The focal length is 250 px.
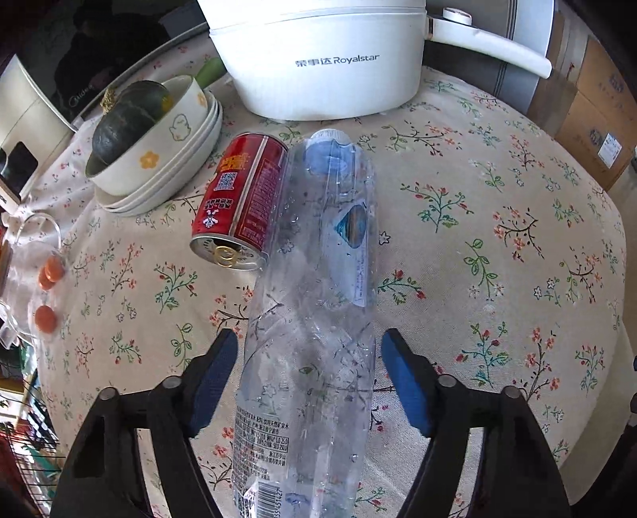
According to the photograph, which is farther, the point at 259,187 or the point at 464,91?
the point at 464,91

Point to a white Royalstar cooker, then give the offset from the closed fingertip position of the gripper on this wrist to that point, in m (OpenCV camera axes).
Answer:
(331, 60), offset (0.015, -0.192, 0.003)

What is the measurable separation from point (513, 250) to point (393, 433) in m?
0.151

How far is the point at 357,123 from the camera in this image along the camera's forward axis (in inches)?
7.91

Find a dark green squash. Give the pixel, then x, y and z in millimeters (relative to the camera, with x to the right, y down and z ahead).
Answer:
[127,120], at (-160, -130, 137)

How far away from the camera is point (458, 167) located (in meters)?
0.168

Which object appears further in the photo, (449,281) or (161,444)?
(449,281)

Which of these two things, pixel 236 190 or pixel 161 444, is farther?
pixel 236 190

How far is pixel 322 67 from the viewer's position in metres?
0.140

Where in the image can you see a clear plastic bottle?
(319,303)

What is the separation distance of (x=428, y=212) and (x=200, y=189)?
0.193m

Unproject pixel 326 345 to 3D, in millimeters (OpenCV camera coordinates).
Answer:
(9, 44, 137)

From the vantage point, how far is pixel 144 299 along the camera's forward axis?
17.3 centimetres

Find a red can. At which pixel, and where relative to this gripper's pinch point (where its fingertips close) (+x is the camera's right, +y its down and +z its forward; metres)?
(239, 199), offset (-0.040, -0.073, -0.003)

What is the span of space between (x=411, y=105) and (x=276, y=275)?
23.3 cm

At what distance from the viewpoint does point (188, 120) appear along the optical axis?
0.165 meters

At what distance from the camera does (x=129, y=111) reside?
0.443 ft

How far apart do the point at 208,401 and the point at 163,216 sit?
0.626 ft

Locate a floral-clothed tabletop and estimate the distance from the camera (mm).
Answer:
[478, 239], 143 mm

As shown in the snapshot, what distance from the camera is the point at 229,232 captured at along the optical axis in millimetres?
123

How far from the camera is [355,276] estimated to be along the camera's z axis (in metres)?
0.149

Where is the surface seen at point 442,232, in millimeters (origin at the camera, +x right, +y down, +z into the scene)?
(91, -25, 150)
